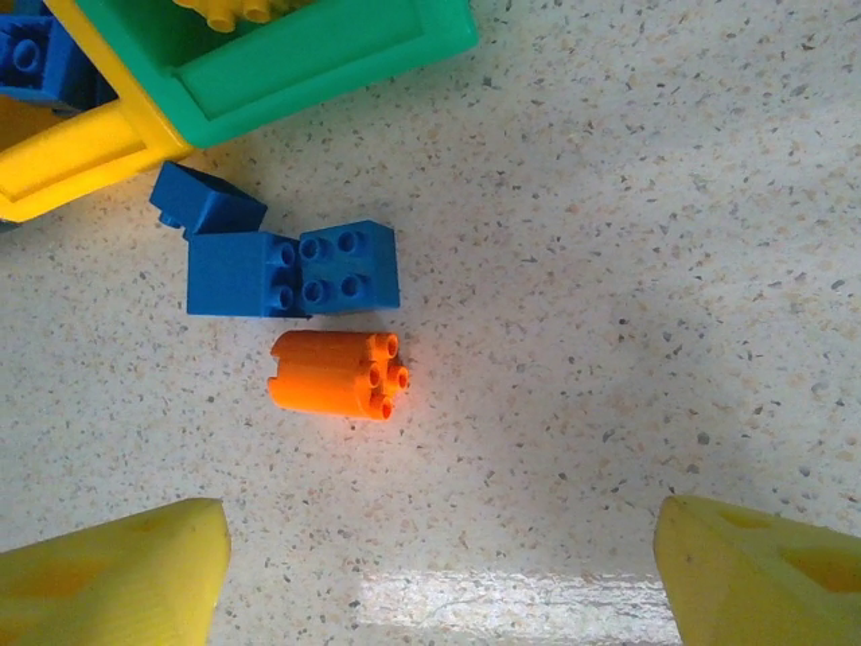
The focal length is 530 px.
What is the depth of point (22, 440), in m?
0.30
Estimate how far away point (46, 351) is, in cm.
29.0
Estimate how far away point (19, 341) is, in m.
0.30
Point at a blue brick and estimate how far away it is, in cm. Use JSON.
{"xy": [27, 55], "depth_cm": 22.2}
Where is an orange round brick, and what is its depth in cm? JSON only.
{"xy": [338, 376], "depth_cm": 18.1}
